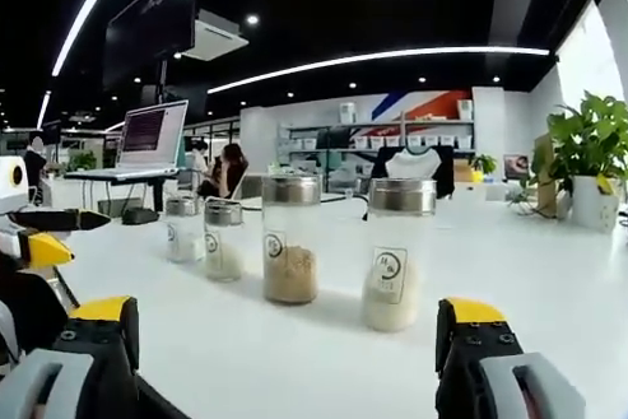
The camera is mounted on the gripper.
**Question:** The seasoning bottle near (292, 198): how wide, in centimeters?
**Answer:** around 4.5 centimeters

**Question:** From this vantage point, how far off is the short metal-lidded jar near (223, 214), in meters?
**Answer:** around 0.282 meters

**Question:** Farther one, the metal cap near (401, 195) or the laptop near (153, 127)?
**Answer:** the laptop

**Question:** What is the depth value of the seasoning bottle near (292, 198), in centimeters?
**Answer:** around 22.8 centimeters

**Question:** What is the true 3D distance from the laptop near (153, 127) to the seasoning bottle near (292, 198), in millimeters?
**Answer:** around 838 millimeters

